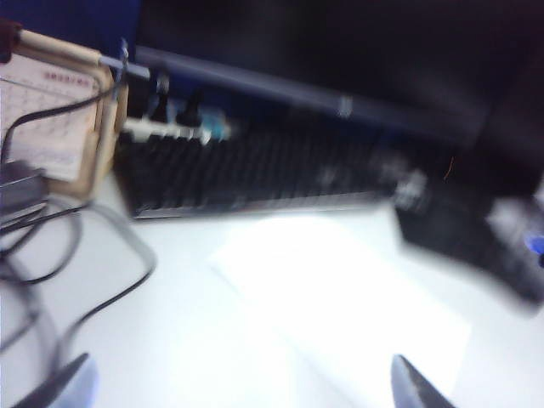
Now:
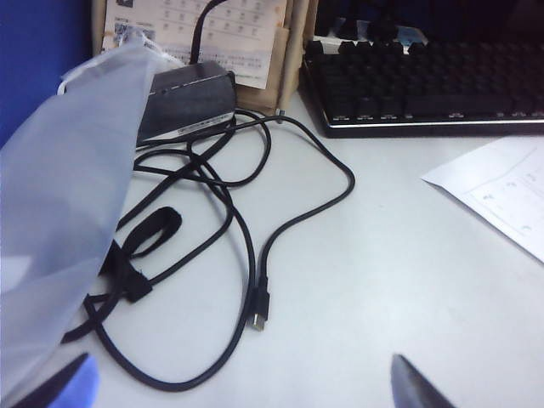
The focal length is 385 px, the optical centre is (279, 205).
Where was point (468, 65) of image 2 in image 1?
[251, 160]
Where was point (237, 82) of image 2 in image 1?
[49, 174]
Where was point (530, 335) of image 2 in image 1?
[261, 379]
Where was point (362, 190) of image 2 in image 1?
[159, 273]
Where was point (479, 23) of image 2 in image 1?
[265, 119]
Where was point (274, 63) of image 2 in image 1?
[85, 159]
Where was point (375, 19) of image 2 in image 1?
[183, 110]
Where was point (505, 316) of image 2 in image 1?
[247, 367]
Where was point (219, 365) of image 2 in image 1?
out of view
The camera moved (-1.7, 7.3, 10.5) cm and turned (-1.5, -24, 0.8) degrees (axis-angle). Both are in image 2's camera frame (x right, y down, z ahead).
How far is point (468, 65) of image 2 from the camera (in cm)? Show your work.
In image 1: (251, 160)
Lens distortion: small
Corrected for the turn = (251, 160) rotated by (1.5, 24, -0.8) degrees = (417, 146)
Disparity in y = 146 - 65 = 81 px
Pixels from centre = 146 - 205 = -59 px
Depth = (focal length * move down - pixels from centre * move ahead) / disparity = (385 * 7.3 - (-59) * 10.5) / 81 = (2810.5 - (-619.5)) / 81 = 3430 / 81 = 42.3 cm
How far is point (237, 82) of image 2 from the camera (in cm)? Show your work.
In image 1: (49, 174)
Lens distortion: small
Corrected for the turn = (49, 174) rotated by (1.5, 24, -0.8) degrees = (232, 170)
Disparity in y = 170 - 82 = 88 px
Pixels from centre = 170 - 205 = -35 px
Depth = (focal length * move down - pixels from centre * move ahead) / disparity = (385 * 7.3 - (-35) * 10.5) / 88 = (2810.5 - (-367.5)) / 88 = 3178 / 88 = 36.1 cm
